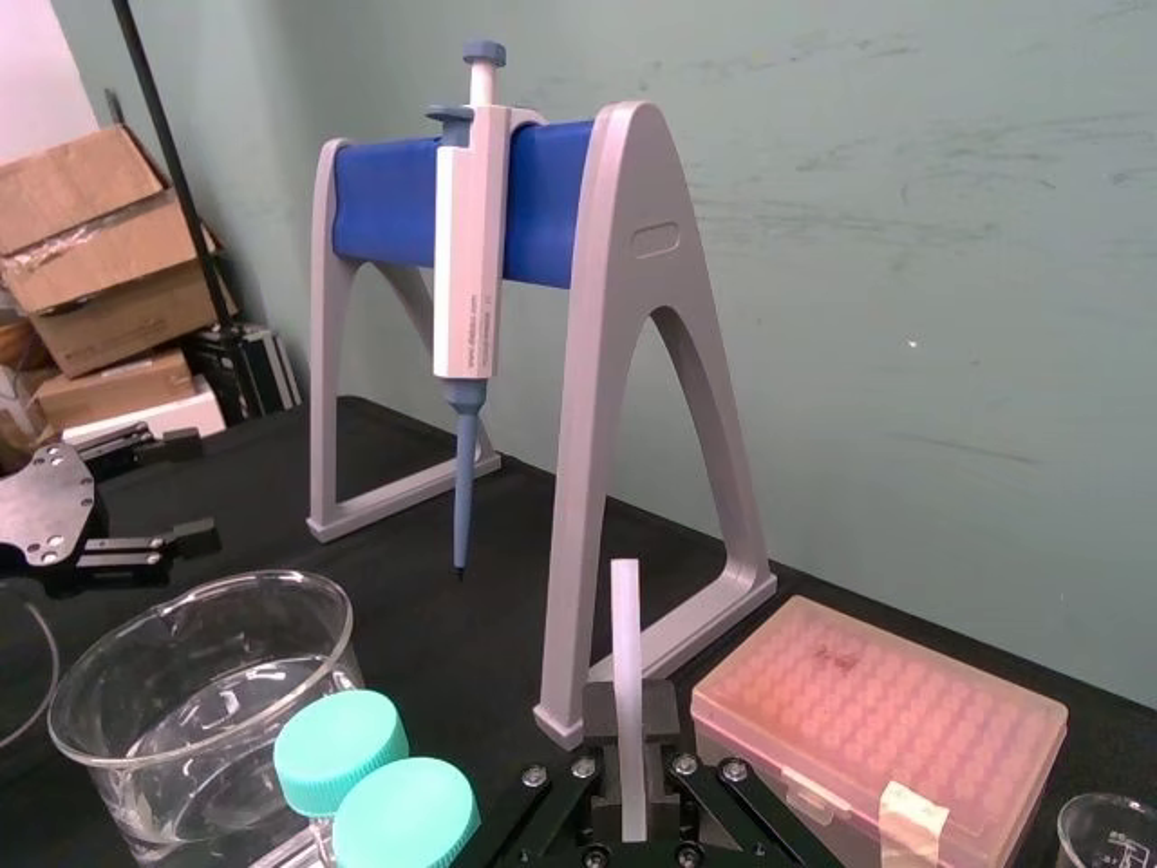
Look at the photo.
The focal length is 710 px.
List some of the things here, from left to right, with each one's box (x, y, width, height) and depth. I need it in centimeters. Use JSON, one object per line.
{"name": "cardboard box", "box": [0, 128, 215, 248], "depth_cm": 152.6}
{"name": "cardboard box", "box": [36, 349, 159, 81], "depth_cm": 154.5}
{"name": "glass beaker", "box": [49, 571, 313, 297], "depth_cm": 26.9}
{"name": "turquoise bottle cap", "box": [273, 689, 136, 128], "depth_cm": 19.3}
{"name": "pipette stand", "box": [309, 103, 467, 644], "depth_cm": 27.4}
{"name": "turquoise bottle cap", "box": [333, 758, 146, 110], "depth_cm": 16.9}
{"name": "pink pipette tip box", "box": [692, 597, 376, 271], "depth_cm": 27.5}

